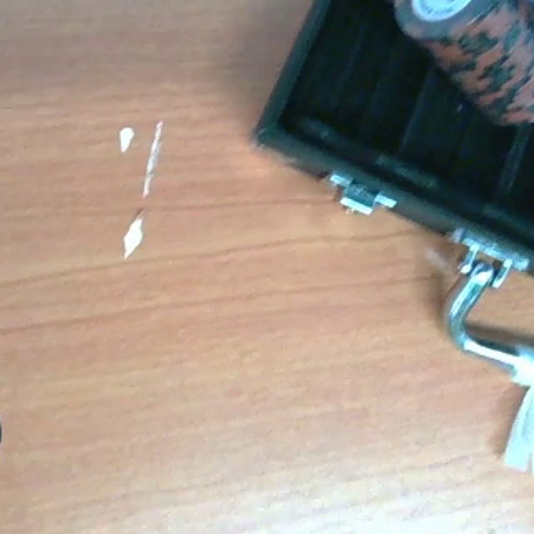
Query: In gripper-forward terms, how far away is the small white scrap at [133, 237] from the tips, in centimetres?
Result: approximately 14.4 centimetres
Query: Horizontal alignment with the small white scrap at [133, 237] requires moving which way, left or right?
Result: left
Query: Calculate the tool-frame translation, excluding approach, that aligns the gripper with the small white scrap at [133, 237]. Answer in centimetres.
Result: left: 6.1 centimetres, then down: 5.5 centimetres
